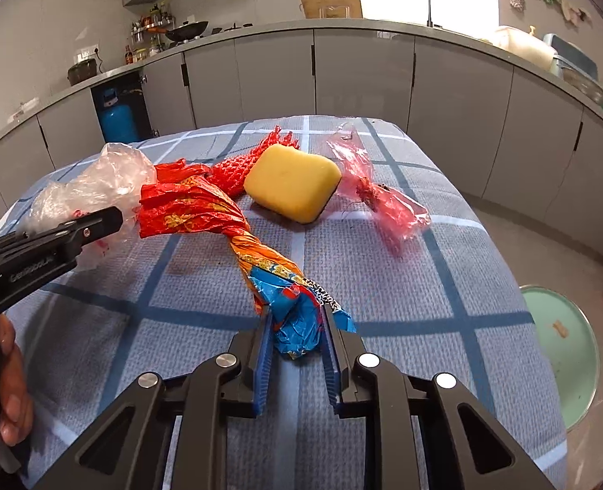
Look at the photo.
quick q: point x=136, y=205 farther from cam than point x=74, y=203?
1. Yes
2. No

1.

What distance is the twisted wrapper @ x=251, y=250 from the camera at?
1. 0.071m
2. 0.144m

2.

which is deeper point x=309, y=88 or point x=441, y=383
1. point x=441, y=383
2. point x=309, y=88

2.

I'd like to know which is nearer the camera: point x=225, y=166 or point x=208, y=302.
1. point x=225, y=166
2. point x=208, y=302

2.

